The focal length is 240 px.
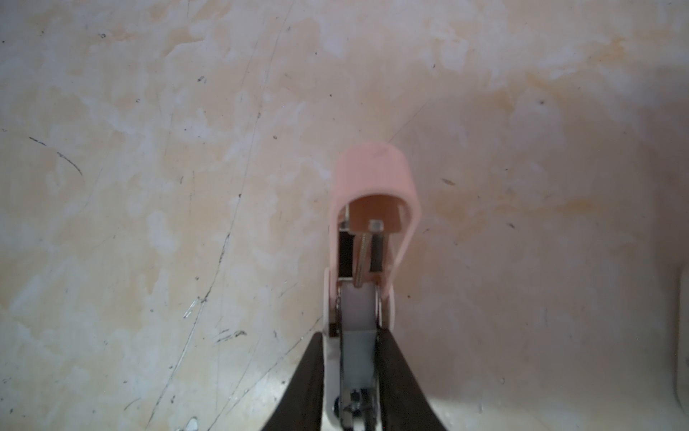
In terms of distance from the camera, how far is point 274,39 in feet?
0.454

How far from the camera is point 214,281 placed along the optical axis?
0.127 m

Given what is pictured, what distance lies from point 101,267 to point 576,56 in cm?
27.1

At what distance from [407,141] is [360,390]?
0.102m

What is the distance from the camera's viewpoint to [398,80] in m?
0.127

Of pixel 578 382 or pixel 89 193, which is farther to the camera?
pixel 89 193

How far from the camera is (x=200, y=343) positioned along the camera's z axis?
12.4 cm

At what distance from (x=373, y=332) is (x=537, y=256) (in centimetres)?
8.5

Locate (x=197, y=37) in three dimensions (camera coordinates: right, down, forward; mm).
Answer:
(-91, -97, 144)

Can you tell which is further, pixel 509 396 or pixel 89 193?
pixel 89 193

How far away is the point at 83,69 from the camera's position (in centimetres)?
15.1

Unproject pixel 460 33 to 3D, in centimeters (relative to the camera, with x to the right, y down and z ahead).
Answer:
(5.8, -8.7, 12.6)

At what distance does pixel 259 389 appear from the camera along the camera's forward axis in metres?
0.118

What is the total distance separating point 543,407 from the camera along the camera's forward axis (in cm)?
10.4

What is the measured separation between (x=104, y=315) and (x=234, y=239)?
3.29 inches

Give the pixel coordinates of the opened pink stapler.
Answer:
[373,179]

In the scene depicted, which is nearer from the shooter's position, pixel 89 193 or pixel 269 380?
pixel 269 380

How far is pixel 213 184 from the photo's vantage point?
0.133m
